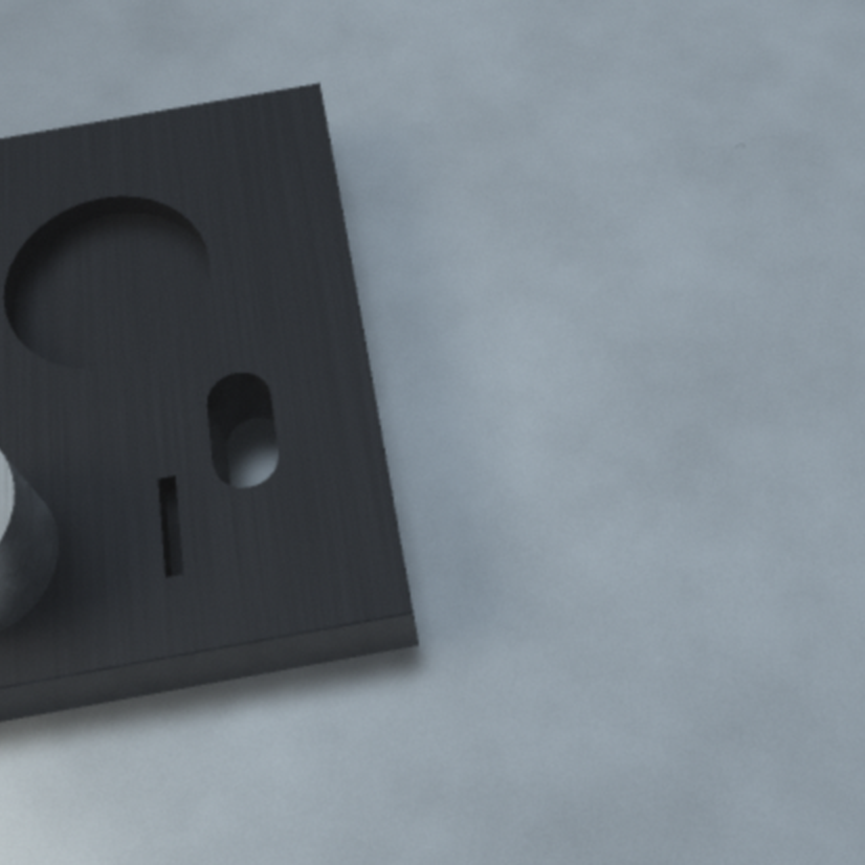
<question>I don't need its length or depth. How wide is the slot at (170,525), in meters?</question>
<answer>0.004</answer>
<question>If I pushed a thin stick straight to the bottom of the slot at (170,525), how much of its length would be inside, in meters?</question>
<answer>0.007</answer>
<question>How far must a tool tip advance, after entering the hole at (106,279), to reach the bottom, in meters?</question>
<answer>0.007</answer>
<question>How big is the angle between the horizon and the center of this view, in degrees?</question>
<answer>63</answer>
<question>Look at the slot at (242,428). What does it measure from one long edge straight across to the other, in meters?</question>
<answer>0.016</answer>
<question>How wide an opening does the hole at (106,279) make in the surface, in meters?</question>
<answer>0.055</answer>
